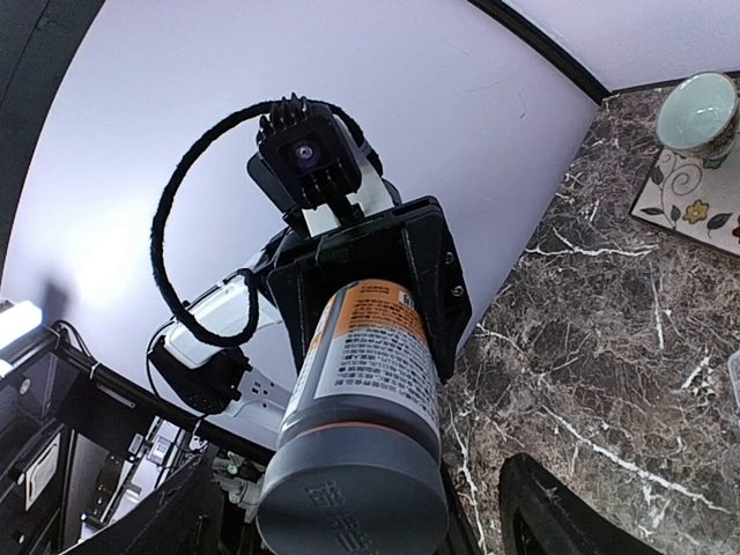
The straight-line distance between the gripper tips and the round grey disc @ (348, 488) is 1.0 cm.
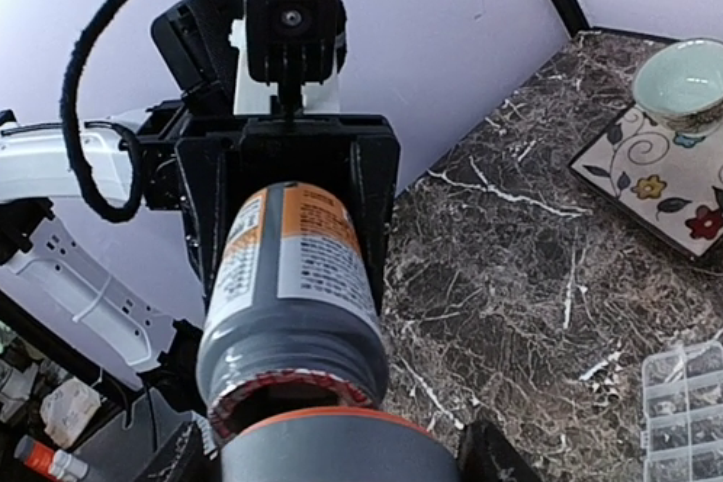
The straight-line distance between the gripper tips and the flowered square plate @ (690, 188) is 43.9 cm.
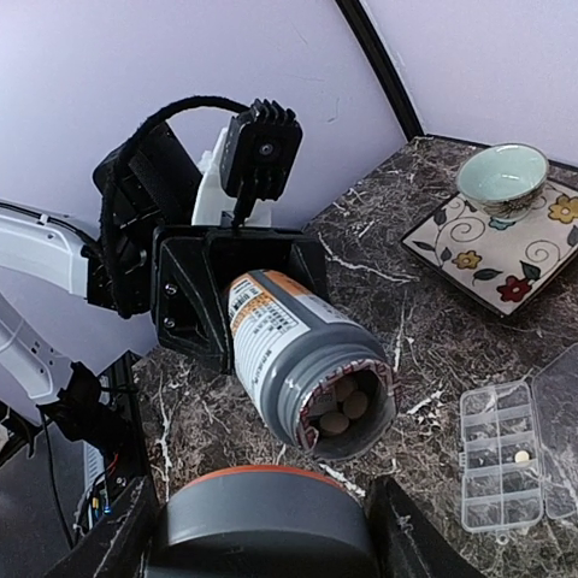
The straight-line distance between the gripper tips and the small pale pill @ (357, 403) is 6.2 cm.
